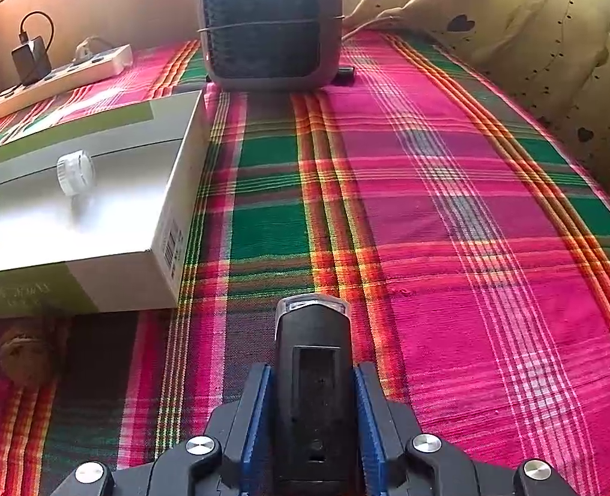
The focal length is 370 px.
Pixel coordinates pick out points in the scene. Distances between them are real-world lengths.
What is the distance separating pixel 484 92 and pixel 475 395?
0.316 metres

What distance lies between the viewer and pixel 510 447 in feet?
0.333

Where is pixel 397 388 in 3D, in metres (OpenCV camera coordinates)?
(0.033, 0.050, 0.122)

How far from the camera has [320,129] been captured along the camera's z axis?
0.246 metres

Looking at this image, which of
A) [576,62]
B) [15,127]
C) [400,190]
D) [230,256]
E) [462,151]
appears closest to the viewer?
[230,256]

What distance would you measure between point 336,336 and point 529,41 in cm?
61.6

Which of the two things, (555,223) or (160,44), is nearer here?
(555,223)

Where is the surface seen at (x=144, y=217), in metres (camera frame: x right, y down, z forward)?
(-0.087, -0.018, 0.188)

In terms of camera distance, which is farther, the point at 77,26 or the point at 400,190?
the point at 77,26

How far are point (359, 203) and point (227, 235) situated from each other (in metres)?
0.069

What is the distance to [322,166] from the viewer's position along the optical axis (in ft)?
0.709

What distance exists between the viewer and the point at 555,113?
0.499 m

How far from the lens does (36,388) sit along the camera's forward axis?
4.74 inches

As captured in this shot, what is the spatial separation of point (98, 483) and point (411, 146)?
241 millimetres

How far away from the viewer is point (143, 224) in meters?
0.184

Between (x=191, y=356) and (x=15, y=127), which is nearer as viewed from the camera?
(x=191, y=356)

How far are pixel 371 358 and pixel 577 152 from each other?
717 millimetres

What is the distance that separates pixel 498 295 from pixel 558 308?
3.3 centimetres

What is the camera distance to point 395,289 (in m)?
0.152

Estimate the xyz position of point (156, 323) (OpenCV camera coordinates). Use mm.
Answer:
(-62, 31, 144)

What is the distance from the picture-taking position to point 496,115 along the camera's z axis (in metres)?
0.278

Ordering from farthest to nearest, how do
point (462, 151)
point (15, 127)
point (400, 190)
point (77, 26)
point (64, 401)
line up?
1. point (77, 26)
2. point (15, 127)
3. point (462, 151)
4. point (400, 190)
5. point (64, 401)

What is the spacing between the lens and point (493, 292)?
14.9 centimetres
